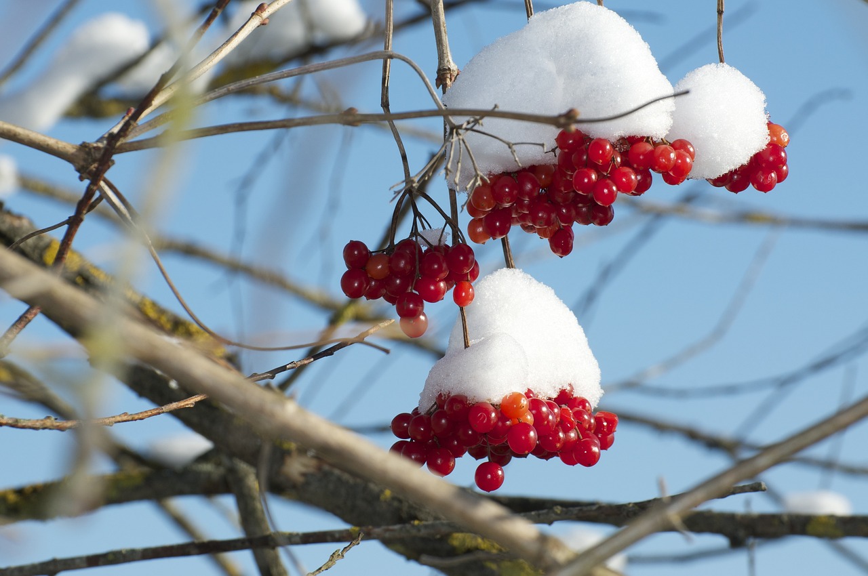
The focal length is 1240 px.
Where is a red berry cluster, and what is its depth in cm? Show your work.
Location: (504, 433)
Endpoints: (397, 436), (616, 426)
Apparent span = sqrt((616 - 397)^2 + (436 - 426)^2) = 219 px
Real span: about 6.8 cm
Distance from the camera = focal length * real span / apparent span = 1240 * 6.8 / 219 = 38.5 cm
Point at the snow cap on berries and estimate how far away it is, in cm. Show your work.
Location: (515, 346)
Endpoints: (435, 364), (584, 337)
Apparent span = sqrt((584 - 435)^2 + (364 - 337)^2) = 151 px
Real span: about 5.0 cm
Distance from the camera = focal length * real span / apparent span = 1240 * 5.0 / 151 = 41.1 cm
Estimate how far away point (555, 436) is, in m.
0.381
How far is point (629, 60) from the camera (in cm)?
37.6
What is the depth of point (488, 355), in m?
0.386
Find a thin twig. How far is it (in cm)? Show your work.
Location: (324, 354)
Endpoints: (251, 380), (393, 322)
Apparent span = sqrt((393 - 251)^2 + (380 - 322)^2) = 153 px
Real span: about 4.9 cm
Distance from the camera = focal length * real span / apparent span = 1240 * 4.9 / 153 = 39.7 cm
